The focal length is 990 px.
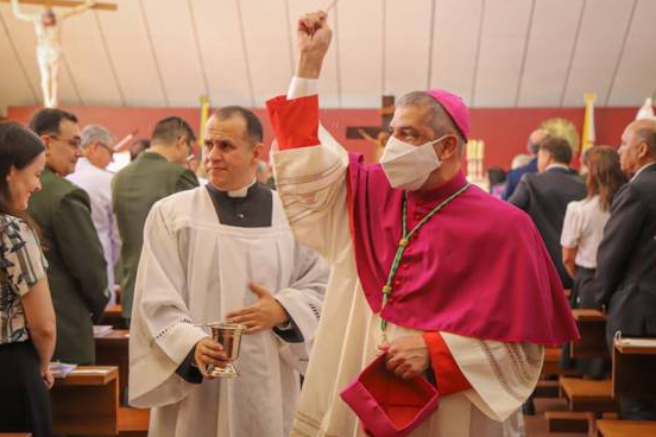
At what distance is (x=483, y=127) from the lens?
15.3 meters

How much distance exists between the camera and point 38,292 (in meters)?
2.90

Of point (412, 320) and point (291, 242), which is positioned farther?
point (291, 242)

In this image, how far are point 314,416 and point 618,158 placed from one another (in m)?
3.74

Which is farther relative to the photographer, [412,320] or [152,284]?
[152,284]

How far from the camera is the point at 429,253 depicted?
8.10ft

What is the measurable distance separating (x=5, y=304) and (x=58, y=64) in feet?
42.8

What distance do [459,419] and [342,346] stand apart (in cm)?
36

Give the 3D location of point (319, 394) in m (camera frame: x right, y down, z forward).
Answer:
(-0.02, 0.46, 2.58)

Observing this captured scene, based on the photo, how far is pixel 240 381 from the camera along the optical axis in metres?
2.98

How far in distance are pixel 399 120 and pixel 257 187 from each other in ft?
2.57

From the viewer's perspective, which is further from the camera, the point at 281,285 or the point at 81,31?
the point at 81,31

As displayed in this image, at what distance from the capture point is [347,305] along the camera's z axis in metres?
2.61

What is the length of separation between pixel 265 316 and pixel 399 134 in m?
0.74

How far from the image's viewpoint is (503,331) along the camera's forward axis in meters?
2.40

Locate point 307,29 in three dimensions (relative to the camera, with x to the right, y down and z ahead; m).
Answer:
(-0.05, -0.48, 2.50)

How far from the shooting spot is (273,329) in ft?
9.97

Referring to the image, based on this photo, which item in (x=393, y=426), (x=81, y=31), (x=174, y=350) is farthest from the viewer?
(x=81, y=31)

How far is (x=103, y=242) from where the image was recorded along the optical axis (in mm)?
5782

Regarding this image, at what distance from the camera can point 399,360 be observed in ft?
7.68

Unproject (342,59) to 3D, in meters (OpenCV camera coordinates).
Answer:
(0.23, -2.42, 15.06)

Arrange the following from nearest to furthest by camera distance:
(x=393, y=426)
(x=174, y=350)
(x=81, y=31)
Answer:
(x=393, y=426) < (x=174, y=350) < (x=81, y=31)

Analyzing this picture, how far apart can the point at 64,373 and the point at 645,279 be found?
2.90m
